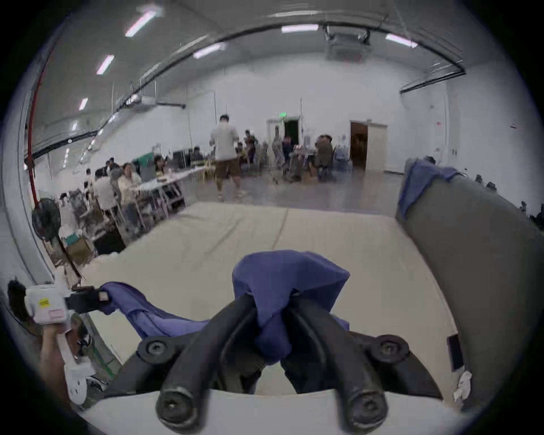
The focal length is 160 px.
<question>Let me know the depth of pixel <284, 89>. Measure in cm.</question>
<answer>~537.6 cm</answer>
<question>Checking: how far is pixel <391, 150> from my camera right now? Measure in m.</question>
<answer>~5.241 m</answer>
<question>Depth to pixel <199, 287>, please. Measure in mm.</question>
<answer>~642 mm</answer>
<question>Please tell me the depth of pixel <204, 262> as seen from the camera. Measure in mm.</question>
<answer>~795 mm</answer>
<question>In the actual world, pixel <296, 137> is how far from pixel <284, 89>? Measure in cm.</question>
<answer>~223.2 cm</answer>
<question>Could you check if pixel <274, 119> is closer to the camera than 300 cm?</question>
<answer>no</answer>
